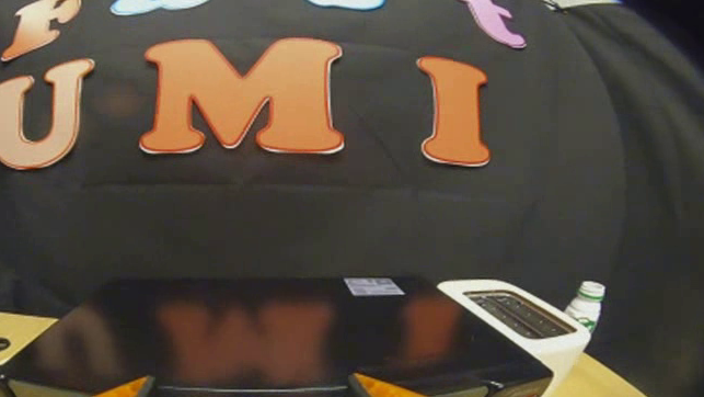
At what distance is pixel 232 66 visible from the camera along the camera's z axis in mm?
666

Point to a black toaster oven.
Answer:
(243, 333)

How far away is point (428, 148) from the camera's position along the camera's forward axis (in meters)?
0.765

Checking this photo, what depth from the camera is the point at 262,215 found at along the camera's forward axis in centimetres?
69.9

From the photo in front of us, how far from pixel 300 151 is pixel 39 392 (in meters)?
0.639

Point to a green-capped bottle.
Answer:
[588,301]

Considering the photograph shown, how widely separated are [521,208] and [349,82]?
1.707 ft

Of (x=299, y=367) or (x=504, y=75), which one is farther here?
(x=504, y=75)

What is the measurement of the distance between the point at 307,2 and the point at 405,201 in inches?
21.46

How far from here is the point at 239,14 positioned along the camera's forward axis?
66.1 centimetres

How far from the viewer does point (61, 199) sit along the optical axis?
23.83 inches

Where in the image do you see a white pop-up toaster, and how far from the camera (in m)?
(517, 316), 0.393 m

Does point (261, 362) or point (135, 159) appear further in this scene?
point (135, 159)

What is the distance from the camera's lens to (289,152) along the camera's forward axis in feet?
2.299

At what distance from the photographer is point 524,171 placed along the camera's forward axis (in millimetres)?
827

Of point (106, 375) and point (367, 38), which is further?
point (367, 38)

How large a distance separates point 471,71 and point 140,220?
2.767 ft

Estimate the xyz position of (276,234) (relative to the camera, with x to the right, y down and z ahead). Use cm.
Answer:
(-15.1, 8.1, 70.7)

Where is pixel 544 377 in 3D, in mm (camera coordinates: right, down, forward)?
(138, 119, 183)

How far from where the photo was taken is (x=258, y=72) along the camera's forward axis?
2.218 ft
